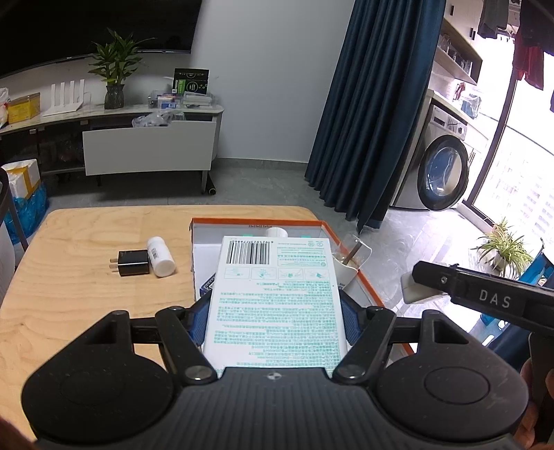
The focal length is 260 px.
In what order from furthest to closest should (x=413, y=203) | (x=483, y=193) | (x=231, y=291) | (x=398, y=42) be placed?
(x=483, y=193) → (x=413, y=203) → (x=398, y=42) → (x=231, y=291)

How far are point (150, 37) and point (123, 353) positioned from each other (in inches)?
58.22

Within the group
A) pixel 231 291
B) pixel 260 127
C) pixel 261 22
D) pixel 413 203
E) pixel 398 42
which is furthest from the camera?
pixel 413 203

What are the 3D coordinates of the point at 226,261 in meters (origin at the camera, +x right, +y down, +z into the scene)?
(-0.028, 0.014, 0.145)

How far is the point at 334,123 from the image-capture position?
1.400m

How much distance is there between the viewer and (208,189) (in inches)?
51.69

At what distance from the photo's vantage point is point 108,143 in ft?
2.848

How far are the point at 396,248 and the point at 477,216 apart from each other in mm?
1529

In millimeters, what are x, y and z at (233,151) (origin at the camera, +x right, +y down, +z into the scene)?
(-279, -547, 1600)

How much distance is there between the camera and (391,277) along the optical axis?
1.084 m

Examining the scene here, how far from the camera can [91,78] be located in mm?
932

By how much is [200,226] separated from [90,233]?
0.672ft

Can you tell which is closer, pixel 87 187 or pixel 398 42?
pixel 398 42

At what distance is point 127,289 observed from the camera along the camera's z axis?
0.979 ft

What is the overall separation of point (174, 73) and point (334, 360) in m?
1.471

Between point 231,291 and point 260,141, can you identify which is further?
point 260,141

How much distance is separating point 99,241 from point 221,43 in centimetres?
132.8

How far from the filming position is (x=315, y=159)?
161.6cm

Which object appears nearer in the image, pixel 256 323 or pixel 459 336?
pixel 459 336

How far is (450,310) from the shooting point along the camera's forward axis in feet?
3.290

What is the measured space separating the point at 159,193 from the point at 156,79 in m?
0.659

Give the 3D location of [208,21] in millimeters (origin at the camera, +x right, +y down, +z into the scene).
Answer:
(-368, -1172, 1014)

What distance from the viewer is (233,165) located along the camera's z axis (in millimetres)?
1661
